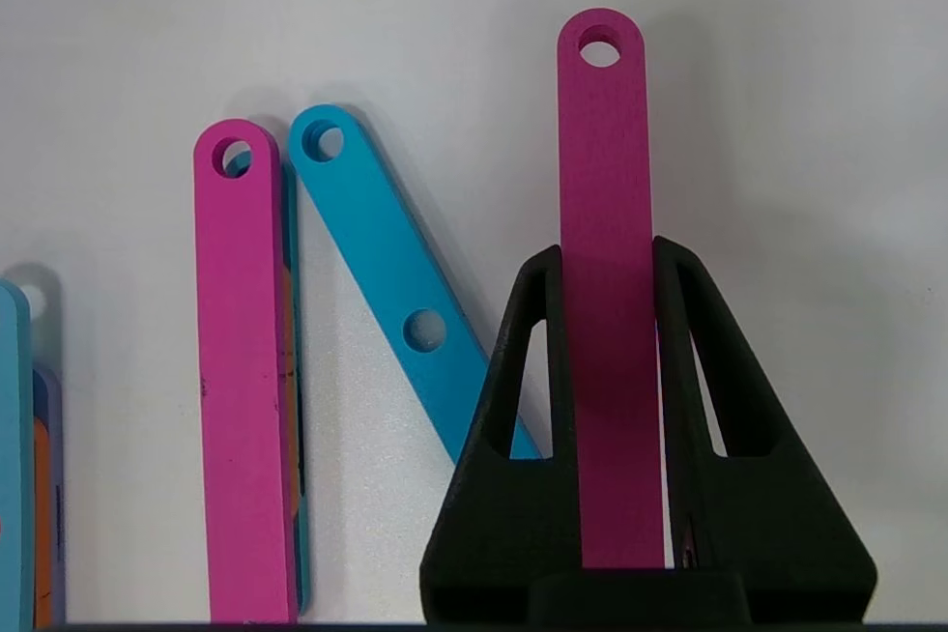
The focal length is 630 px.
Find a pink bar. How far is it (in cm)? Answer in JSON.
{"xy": [238, 215], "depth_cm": 14.4}
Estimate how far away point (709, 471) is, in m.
0.084
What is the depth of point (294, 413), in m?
0.150
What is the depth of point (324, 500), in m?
0.153
